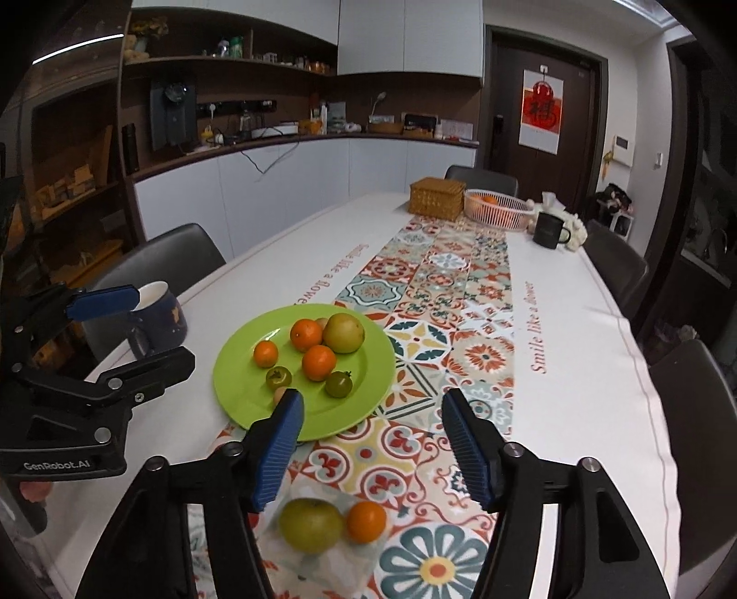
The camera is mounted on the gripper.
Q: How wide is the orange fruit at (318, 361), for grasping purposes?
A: Probably around 4.0 centimeters.
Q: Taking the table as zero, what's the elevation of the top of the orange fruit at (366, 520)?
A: It reaches 2.8 centimeters.
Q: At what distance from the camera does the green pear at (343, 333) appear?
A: 32.7 centimeters or so.
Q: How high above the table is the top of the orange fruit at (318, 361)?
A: Its top is 4.4 centimeters up.
